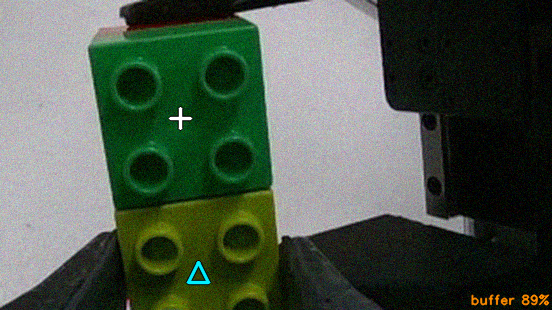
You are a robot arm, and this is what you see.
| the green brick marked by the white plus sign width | 3.1 cm |
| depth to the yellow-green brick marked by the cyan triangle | 13.6 cm |
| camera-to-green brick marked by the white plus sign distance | 12.8 cm |
